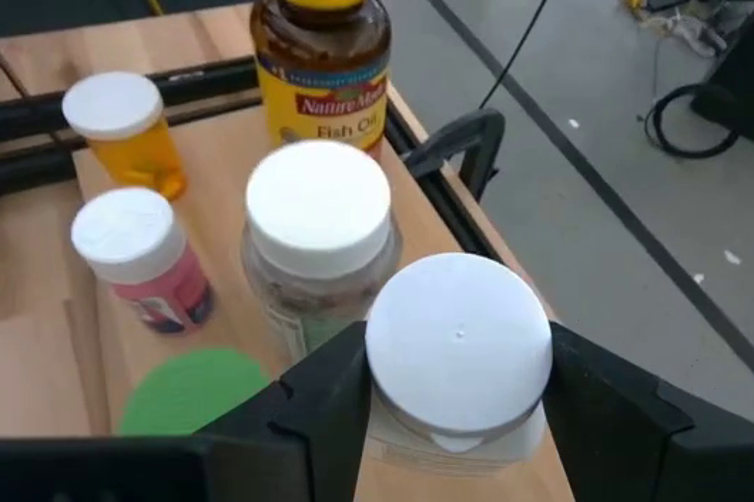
From this vantage point, how far off is the white cap located at (319, 190)? Answer: 0.159 m
Jaw opening for the white cap located at (319, 190)? Answer: 0.047 m
